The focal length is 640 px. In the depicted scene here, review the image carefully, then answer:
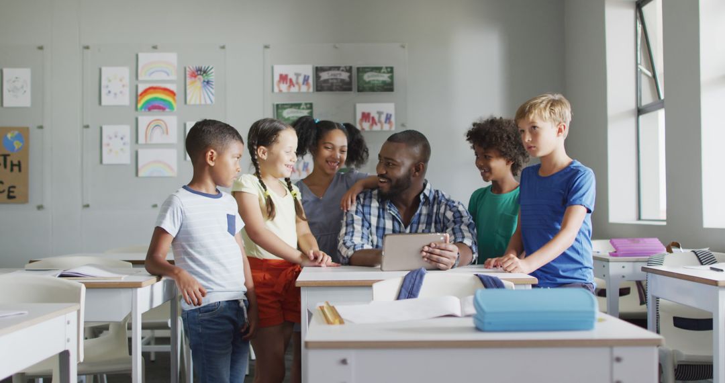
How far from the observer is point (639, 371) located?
1222 millimetres

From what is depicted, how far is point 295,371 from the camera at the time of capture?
8.33 ft

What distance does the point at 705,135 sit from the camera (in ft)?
11.2

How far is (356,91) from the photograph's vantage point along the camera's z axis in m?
5.11

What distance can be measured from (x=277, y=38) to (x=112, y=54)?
1.32m

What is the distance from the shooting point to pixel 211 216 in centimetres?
222

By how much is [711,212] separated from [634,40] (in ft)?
5.26

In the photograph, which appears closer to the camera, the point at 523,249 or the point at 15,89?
the point at 523,249

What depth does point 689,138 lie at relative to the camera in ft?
11.6

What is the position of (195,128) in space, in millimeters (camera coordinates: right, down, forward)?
(-609, -229, 2328)

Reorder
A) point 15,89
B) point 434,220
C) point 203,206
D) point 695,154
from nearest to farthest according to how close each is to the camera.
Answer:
point 203,206
point 434,220
point 695,154
point 15,89

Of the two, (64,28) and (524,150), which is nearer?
(524,150)

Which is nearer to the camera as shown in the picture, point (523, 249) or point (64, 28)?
point (523, 249)

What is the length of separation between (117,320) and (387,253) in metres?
0.98

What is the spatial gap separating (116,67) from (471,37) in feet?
9.36

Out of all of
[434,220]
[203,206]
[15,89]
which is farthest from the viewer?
[15,89]

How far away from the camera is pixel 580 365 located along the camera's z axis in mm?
1229

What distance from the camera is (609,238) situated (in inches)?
181

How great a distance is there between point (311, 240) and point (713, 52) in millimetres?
2419

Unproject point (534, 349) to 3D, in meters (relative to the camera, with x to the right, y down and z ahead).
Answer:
(0.33, 0.30, 1.23)

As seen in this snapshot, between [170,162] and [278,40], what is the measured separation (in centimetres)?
130

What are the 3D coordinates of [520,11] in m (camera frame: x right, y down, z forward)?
(1.27, -1.45, 5.14)

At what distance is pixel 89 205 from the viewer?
5.10 meters
